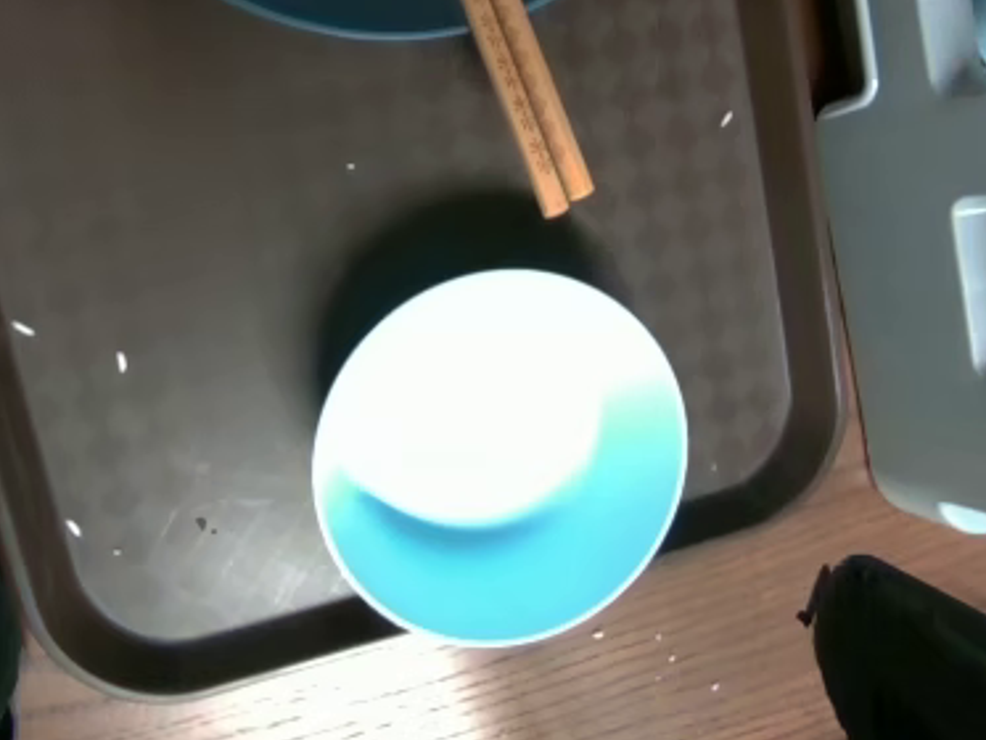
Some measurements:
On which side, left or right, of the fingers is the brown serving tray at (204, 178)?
left
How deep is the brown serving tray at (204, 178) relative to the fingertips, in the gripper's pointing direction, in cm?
approximately 20.1 cm
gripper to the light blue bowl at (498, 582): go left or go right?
right
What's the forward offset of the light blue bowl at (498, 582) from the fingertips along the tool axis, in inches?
approximately 5.9 in
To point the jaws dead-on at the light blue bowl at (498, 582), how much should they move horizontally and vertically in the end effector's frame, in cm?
right 3.1 cm / down 14.3 cm
